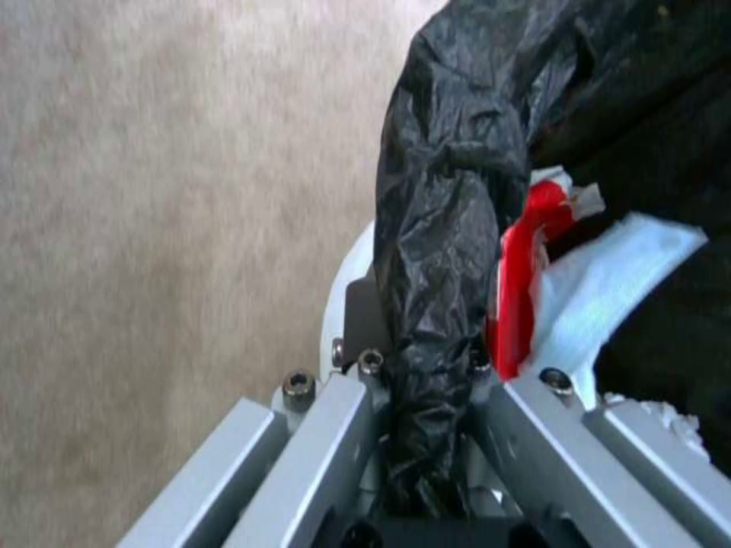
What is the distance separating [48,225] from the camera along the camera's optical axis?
0.43m

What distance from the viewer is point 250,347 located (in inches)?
17.29

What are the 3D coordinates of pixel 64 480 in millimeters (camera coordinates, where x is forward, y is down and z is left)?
(379, 159, 309)

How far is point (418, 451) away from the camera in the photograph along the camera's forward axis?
9.5 cm

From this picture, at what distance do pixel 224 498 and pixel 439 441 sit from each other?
5.2cm

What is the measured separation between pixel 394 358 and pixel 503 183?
0.05 metres

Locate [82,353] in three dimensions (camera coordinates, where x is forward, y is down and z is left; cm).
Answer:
(40.7, 6.6, 31.2)

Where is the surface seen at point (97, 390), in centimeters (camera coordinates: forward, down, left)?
(40.2, 9.5, 29.1)

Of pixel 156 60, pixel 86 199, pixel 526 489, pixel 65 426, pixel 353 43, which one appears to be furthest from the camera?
pixel 353 43

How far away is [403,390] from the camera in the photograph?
0.10 meters

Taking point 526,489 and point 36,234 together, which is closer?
point 526,489

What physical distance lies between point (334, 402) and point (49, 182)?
52.1 cm

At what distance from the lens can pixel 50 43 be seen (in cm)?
47.7

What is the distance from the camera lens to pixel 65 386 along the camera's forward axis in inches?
15.64

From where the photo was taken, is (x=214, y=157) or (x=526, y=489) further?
(x=214, y=157)

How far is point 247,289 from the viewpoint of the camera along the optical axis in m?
0.45

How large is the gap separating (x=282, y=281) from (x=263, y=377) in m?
0.09

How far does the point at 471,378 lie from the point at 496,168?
0.142ft

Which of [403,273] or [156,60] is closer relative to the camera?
[403,273]

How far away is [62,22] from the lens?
1.591ft

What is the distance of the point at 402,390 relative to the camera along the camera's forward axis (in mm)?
98

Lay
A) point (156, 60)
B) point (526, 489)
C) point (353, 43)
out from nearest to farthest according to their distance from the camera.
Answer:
point (526, 489)
point (156, 60)
point (353, 43)

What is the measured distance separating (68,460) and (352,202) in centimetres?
38.2
